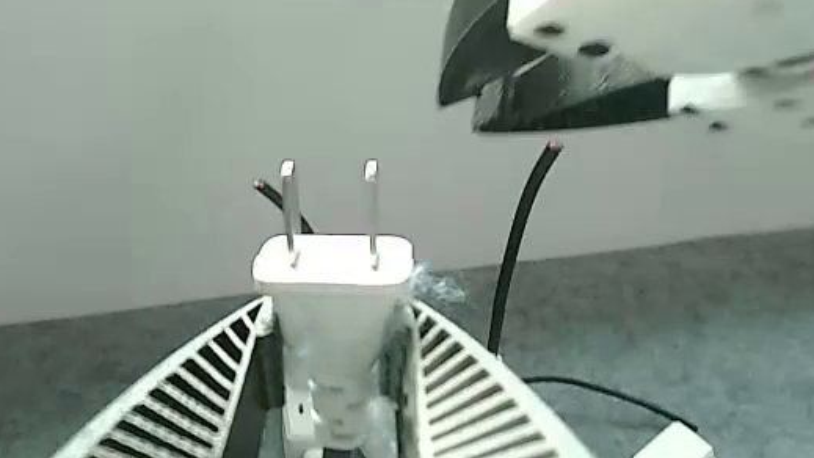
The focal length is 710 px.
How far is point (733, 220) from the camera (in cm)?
56.2
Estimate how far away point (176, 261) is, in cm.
44.3
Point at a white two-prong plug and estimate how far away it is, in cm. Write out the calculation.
Location: (337, 287)
Opposite edges: (276, 314), (410, 289)
Apparent span = √((410 − 276)² + (314 − 289)²) = 136 px
Actual span ≈ 2.4 cm
Distance from the camera = focal length × actual span ÷ apparent span = 710 × 2.4 ÷ 136 = 12.5 cm
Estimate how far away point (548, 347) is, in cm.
42.9
